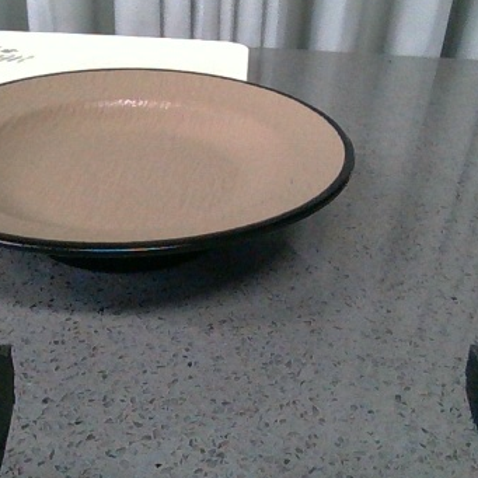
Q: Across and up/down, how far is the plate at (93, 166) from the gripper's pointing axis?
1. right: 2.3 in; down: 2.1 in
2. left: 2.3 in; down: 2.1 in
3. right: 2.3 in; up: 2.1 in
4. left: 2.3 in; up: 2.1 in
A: 2
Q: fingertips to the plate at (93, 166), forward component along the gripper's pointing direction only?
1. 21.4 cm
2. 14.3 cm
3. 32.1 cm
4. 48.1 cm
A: 1
